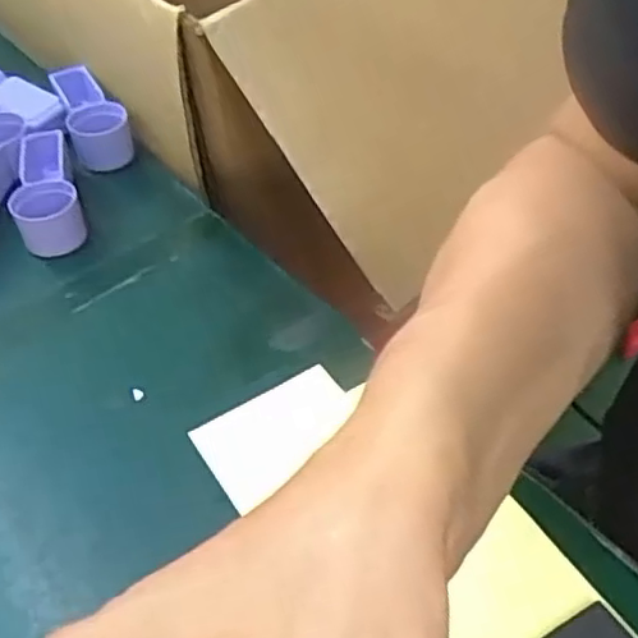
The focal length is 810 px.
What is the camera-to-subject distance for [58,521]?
1.247 ft

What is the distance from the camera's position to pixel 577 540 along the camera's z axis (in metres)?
0.348

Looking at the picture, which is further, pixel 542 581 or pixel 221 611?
pixel 542 581

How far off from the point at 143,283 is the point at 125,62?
0.610 feet

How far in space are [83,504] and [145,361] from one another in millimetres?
87

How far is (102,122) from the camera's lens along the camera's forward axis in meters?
0.557

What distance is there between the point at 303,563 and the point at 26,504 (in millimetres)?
261

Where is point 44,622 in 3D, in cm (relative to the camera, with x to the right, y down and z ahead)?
(-11.8, 13.0, 34.4)

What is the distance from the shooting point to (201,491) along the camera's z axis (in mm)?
390

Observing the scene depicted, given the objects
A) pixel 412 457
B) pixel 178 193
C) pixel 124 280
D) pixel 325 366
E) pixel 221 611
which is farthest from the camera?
pixel 178 193

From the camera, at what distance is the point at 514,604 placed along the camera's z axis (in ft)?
1.109

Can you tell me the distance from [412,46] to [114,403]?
1.034 feet

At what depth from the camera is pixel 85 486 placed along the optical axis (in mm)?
392

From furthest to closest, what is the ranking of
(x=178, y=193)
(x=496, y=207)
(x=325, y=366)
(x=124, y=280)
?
(x=178, y=193) > (x=124, y=280) > (x=325, y=366) > (x=496, y=207)

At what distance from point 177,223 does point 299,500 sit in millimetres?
359

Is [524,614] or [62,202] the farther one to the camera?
[62,202]

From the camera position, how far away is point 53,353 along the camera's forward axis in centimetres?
45.1

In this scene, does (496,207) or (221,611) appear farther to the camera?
(496,207)

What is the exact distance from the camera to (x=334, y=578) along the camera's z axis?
0.532 ft

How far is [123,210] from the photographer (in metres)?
0.533

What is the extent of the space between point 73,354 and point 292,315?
124 mm

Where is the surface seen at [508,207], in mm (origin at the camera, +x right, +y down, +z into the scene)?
(76, -44, 325)

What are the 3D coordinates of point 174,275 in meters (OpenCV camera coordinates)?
(-0.087, -0.026, 0.489)
